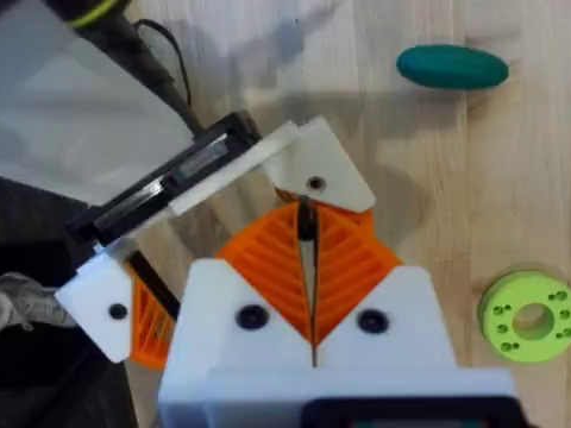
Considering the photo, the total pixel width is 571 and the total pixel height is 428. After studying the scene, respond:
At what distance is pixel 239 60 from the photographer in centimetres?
38.3

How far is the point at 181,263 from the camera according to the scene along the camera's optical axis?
43.4cm

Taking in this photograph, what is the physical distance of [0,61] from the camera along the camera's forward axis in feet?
0.452

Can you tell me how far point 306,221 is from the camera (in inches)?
7.22

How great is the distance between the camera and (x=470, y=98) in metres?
0.371

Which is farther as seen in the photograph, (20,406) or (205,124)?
(20,406)

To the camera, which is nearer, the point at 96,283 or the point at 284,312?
the point at 284,312

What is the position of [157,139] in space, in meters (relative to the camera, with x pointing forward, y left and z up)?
(0.200, 0.058, 0.034)

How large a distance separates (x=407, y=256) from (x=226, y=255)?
280mm

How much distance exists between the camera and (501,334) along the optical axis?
1.311ft

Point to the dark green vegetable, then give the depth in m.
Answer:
[452, 65], 0.339 m

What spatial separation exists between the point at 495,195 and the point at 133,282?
1.035 ft

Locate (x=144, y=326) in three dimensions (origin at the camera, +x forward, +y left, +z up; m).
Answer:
(0.255, 0.081, -0.064)

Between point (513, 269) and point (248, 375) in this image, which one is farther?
point (513, 269)

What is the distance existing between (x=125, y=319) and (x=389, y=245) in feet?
0.817

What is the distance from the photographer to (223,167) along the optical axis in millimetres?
213

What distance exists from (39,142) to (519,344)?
0.416 m

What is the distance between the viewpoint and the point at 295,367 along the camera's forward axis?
11.9 cm
